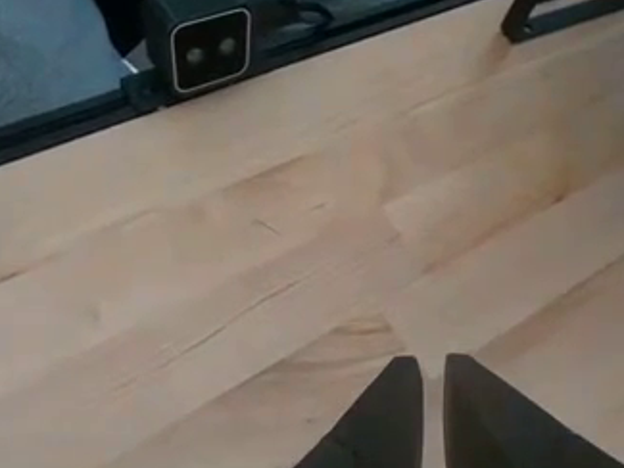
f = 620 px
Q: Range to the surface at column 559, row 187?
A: 36.6 cm
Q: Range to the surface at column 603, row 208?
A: 36.5 cm
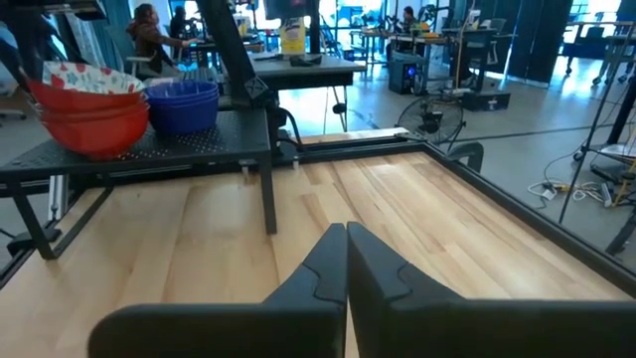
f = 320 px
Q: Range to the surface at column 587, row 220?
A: 183.4 cm
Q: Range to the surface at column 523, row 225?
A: 49.2 cm
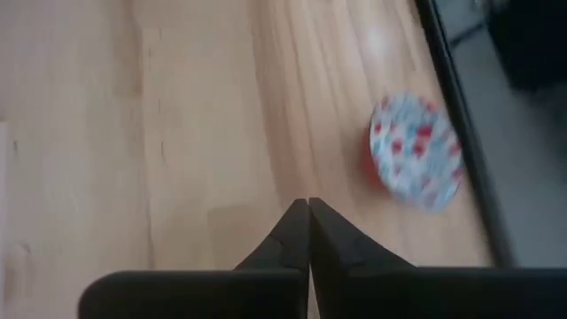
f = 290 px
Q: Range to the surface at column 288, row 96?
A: 30.7 cm
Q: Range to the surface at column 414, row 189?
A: 31.7 cm
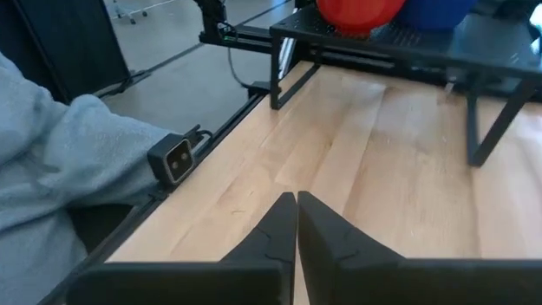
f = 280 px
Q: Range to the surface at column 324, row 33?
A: 37.9 cm
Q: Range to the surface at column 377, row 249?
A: 6.4 cm
